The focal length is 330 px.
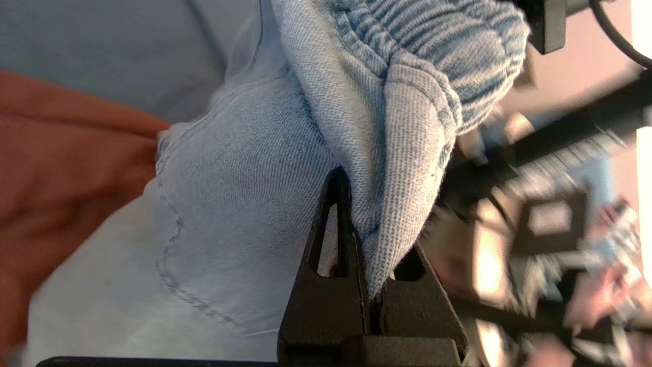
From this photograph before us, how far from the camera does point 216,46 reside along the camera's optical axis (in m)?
0.467

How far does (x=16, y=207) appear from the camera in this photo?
326 mm

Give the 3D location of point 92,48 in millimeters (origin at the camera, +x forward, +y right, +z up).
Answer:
(388, -276, 163)

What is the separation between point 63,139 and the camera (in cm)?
35.3

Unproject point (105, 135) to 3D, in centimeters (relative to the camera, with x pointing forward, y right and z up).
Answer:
(38.1, -25.6, 5.9)

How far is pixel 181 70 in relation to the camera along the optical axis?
17.86 inches

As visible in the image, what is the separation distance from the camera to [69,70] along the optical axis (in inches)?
14.53

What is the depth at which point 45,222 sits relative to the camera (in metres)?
0.346

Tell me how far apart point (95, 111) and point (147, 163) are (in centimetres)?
7.8

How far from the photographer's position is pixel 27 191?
330 millimetres

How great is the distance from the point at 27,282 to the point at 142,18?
1.090ft

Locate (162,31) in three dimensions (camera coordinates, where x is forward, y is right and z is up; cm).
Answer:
(44.0, -22.0, 20.7)

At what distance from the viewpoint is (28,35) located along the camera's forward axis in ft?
1.138

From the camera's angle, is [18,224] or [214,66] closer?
[18,224]

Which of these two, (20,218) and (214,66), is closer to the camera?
(20,218)

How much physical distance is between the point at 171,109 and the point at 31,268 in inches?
9.39

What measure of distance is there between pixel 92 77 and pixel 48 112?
0.066 m

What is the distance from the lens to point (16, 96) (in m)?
0.334

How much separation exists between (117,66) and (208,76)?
108 mm
